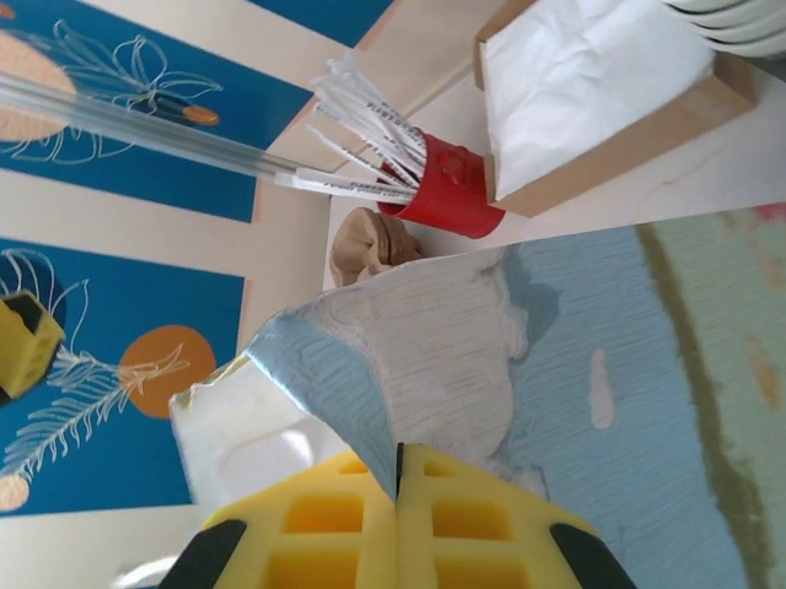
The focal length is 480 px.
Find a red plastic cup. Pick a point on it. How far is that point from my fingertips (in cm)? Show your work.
Where the fingertips would meet: at (397, 466), depth ≈ 9.4 cm
Red plastic cup: at (448, 201), depth ≈ 48.7 cm
Ahead = object depth − fingertip depth = 48.7 − 9.4 = 39.3 cm
Right of the fingertips ≈ 5.7 cm
Down from the fingertips ≈ -12.7 cm
Straight-line distance = √(ahead² + right² + down²) = √(39.3² + 5.7² + (-12.7)²) = 41.7 cm
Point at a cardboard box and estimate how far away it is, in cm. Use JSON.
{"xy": [721, 97], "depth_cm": 31.7}
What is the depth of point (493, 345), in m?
0.13
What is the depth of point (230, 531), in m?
0.06
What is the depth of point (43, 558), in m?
0.72
